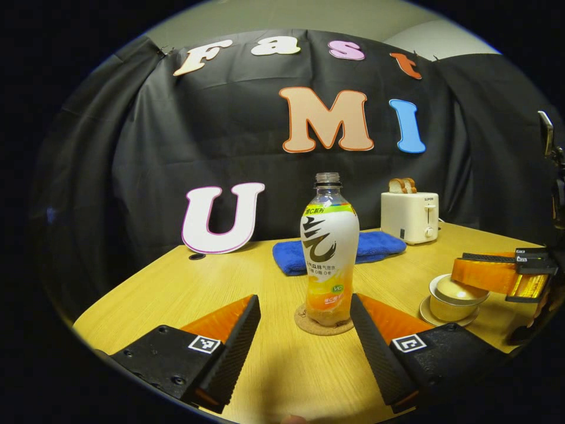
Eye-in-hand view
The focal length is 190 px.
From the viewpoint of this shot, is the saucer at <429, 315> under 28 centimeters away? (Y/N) Y
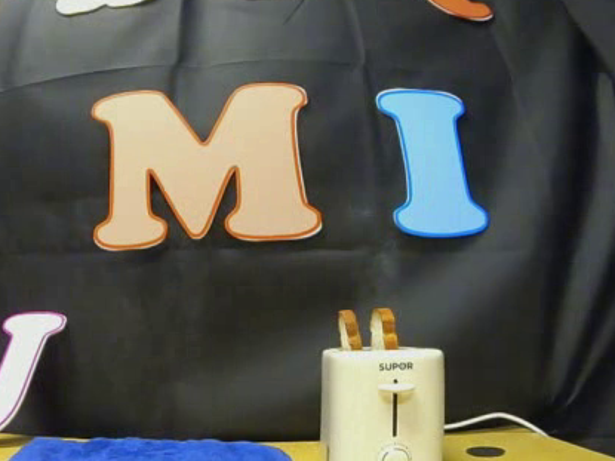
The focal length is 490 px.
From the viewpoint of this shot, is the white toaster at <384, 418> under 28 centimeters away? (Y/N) N
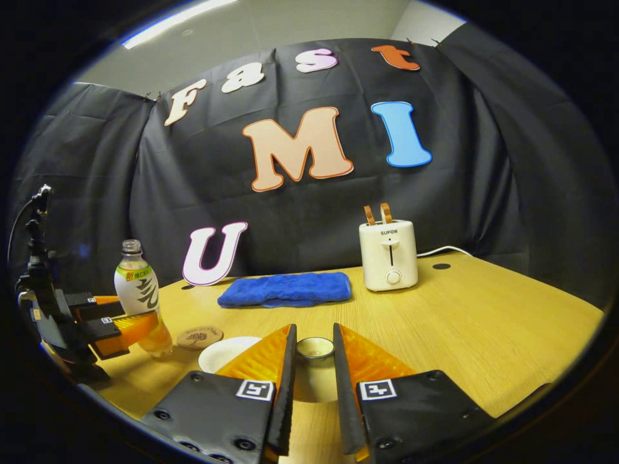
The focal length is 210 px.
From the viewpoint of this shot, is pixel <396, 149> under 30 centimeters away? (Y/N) N
